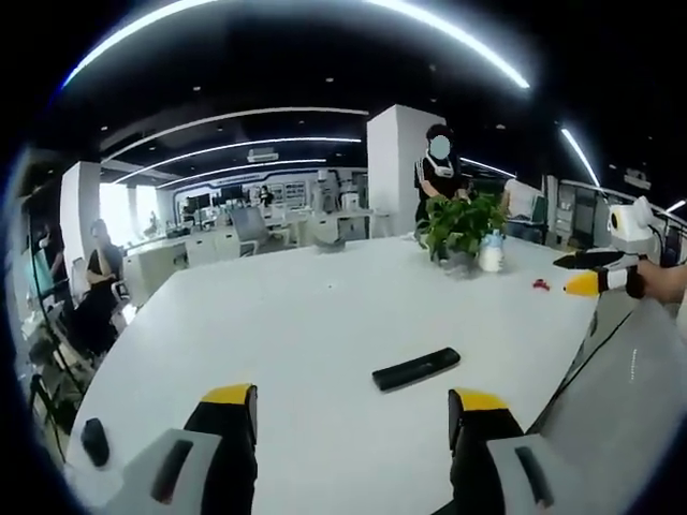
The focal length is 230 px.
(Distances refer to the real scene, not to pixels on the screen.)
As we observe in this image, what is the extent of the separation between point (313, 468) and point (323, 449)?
3.0 cm

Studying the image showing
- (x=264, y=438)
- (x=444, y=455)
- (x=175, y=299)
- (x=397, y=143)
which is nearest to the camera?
(x=444, y=455)

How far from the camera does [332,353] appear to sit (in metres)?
0.385

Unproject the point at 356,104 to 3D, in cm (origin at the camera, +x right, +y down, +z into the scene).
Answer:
(2.5, -287.7, 294.7)

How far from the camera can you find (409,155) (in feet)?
9.344

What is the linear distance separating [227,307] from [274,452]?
0.460 metres

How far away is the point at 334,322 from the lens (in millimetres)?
484

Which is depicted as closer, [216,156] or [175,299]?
[175,299]

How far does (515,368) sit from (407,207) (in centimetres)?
306.1

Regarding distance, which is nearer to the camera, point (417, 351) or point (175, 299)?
point (417, 351)

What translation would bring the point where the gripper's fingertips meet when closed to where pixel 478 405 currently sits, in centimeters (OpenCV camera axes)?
(5.9, 0.8, -4.3)

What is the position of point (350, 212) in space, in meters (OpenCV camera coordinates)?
(-0.073, -0.964, 3.266)

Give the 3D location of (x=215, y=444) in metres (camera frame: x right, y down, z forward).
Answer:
(-0.047, 0.056, 0.049)

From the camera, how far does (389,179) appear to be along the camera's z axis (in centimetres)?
315.4

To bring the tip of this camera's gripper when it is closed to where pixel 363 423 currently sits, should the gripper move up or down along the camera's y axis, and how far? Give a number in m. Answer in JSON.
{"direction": "down", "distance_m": 0.134}

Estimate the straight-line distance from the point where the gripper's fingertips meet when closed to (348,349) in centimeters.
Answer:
28.2

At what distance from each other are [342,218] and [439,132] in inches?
74.44

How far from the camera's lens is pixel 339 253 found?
3.365 feet

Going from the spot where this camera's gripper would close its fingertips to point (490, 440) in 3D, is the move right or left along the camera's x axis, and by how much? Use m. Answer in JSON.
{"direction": "right", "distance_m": 0.051}

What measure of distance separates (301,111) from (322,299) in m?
3.922

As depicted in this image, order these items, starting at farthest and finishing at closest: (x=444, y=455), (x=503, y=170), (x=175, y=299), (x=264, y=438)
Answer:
(x=503, y=170) > (x=175, y=299) > (x=264, y=438) > (x=444, y=455)

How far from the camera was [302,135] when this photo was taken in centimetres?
412.2

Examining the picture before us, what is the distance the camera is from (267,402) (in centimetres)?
27.3

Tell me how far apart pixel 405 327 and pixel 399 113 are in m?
3.325

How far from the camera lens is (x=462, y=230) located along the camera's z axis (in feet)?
2.421

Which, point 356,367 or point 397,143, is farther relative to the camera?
point 397,143

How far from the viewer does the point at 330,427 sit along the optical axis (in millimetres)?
240
